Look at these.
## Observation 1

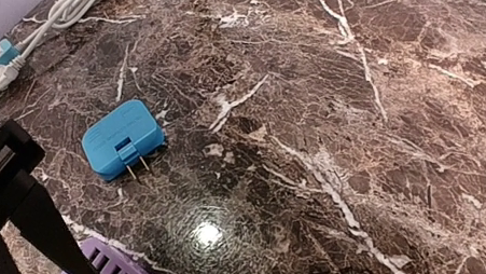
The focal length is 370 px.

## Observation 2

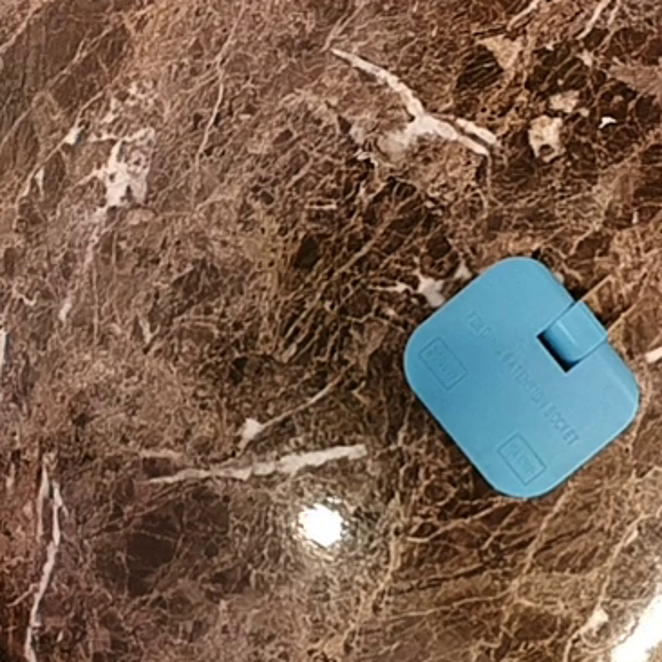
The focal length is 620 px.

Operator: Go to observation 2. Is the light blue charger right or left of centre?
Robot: right
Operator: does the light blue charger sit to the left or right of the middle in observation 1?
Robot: left
